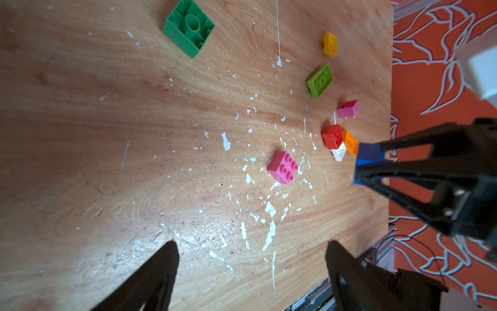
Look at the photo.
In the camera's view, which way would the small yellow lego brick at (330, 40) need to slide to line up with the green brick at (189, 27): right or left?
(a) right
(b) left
(b) left
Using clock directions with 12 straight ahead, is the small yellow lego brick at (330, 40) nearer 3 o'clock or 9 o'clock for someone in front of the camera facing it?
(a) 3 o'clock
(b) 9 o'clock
(b) 9 o'clock
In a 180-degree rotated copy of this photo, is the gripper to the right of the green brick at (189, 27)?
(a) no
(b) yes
(a) no
